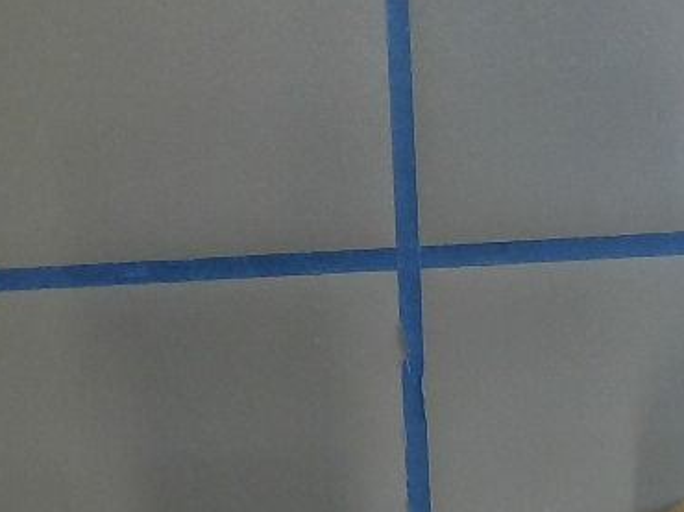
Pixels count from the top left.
* **the spot at 450,39 distance from lens:** 38.1 cm.
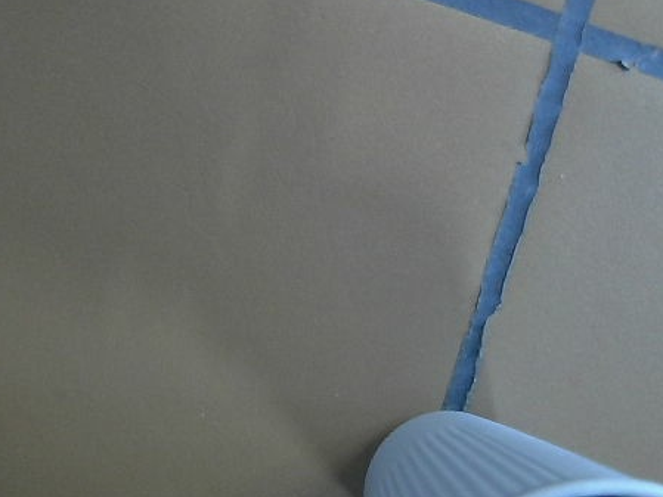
* **the spot at 399,415 distance from lens:** 24.0 cm.
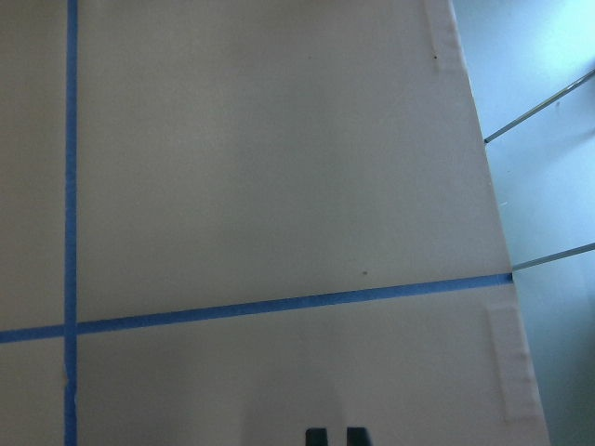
* **the spot at 460,161 distance from lens:** 43.4 cm.
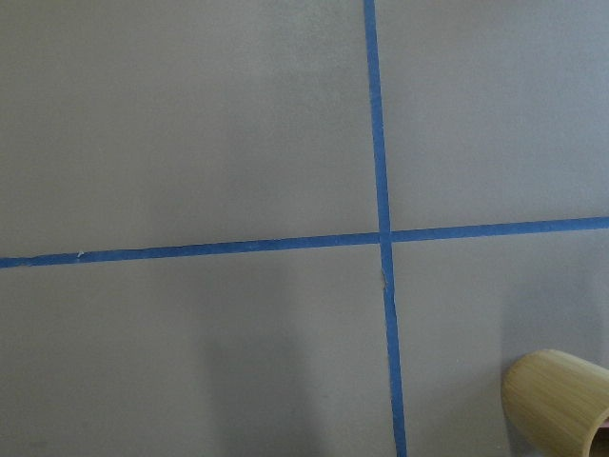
* **the spot at 338,72 distance from lens:** 41.0 cm.
